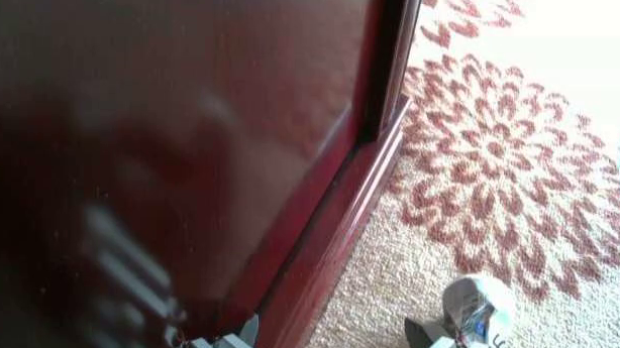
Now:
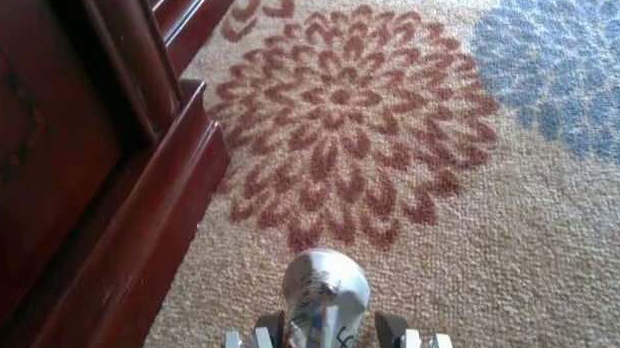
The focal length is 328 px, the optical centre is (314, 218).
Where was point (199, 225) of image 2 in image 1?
[374, 212]
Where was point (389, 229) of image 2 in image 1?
[539, 287]
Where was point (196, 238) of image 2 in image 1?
[371, 222]
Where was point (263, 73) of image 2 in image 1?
[424, 94]
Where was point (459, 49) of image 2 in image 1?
[605, 151]
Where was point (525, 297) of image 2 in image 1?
out of view
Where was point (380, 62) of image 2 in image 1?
[531, 131]
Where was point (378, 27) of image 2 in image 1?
[529, 96]
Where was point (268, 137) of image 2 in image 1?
[432, 159]
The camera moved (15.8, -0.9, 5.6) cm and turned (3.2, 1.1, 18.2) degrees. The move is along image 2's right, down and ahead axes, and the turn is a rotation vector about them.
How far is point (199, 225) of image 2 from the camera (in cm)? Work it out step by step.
Same point in image 1: (374, 212)
Lens distortion: small
Without the rotation = (374, 212) rotated by (-3.2, -1.1, -18.2) degrees = (366, 213)
Shift in x = 366 - 199 = 167 px
Pixels from centre = 366 - 314 = 52 px
Depth = (focal length * move right - pixels from centre * move ahead) / shift = (328 * 15.8 - 52 * 5.6) / 167 = (5182.4 - 291.2) / 167 = 4891.2 / 167 = 29.3 cm
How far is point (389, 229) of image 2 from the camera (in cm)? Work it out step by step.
Same point in image 1: (539, 287)
Lens distortion: small, but non-square pixels can throw off triangulation
Estimated depth ≈ 25.7 cm
